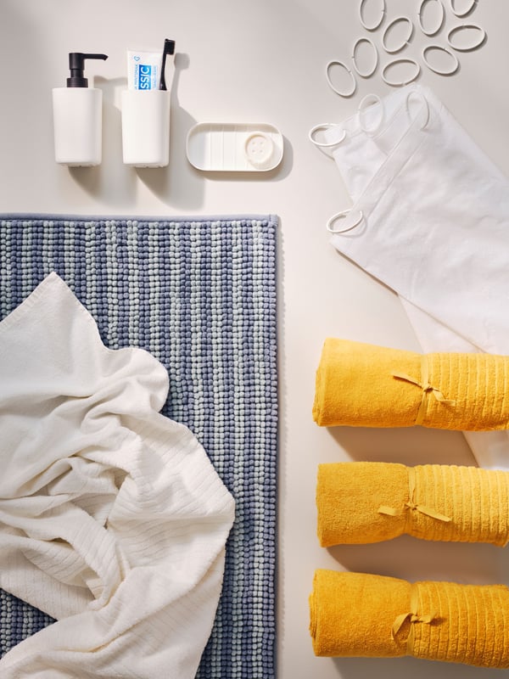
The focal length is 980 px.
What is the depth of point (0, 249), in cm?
136.0
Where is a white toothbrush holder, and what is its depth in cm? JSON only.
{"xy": [146, 127], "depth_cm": 131.9}
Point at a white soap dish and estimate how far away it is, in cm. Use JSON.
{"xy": [234, 147], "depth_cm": 136.9}
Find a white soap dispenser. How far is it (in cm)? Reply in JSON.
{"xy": [78, 116], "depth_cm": 131.2}
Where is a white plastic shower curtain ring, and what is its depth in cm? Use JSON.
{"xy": [366, 105], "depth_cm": 137.9}
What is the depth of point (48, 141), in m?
1.369
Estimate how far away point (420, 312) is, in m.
1.364
